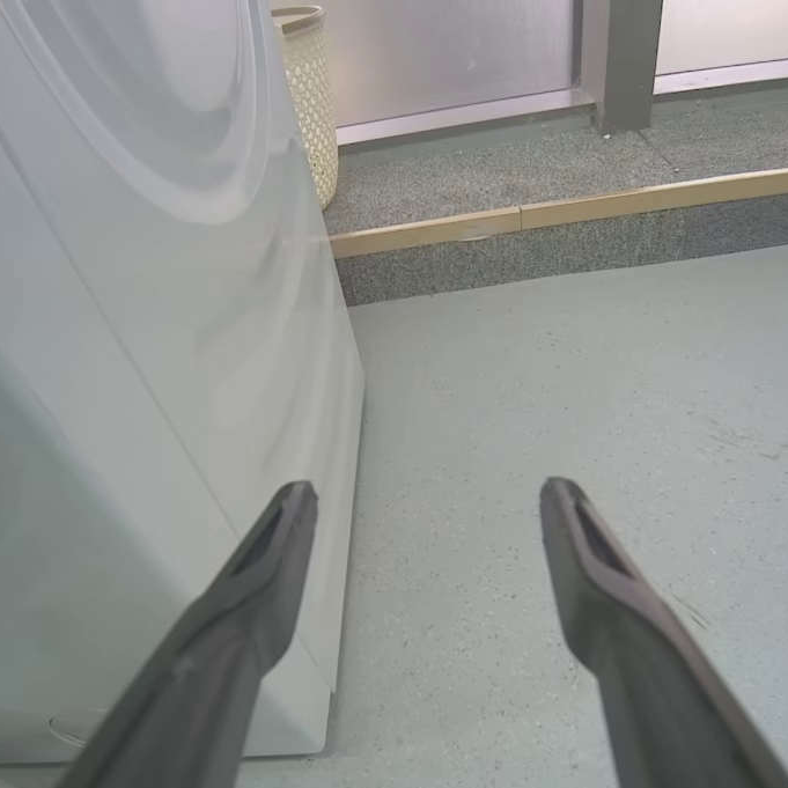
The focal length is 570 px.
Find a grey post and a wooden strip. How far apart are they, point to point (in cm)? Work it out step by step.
Grey post: at (608, 32), depth ≈ 87.3 cm
Wooden strip: at (463, 227), depth ≈ 84.1 cm
Difference across the image ≈ 39.3 cm
Depth difference = 87.3 - 84.1 = 3.2 cm
Straight-line distance = √(difference across the image² + depth difference²) = √(39.3² + 3.2²) = 39.4 cm
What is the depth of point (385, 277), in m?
0.887
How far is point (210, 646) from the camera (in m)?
0.072
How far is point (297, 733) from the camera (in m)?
0.379
